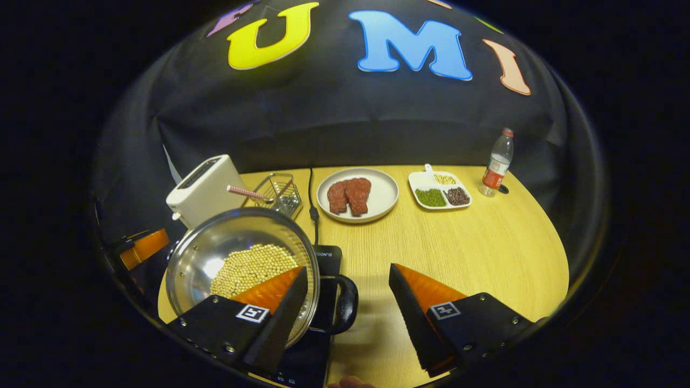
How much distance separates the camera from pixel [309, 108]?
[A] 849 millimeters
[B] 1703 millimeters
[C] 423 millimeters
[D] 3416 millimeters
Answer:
[C] 423 millimeters
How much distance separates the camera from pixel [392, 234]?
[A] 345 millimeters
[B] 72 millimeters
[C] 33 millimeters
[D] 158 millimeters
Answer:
[A] 345 millimeters
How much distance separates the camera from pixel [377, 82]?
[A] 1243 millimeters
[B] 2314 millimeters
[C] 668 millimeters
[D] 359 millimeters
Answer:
[D] 359 millimeters
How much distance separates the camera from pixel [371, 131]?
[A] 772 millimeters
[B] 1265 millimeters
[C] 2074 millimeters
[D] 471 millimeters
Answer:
[D] 471 millimeters
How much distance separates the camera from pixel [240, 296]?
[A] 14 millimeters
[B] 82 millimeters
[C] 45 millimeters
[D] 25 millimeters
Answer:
[B] 82 millimeters
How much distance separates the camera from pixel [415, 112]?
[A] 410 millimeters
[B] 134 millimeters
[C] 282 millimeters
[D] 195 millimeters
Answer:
[A] 410 millimeters
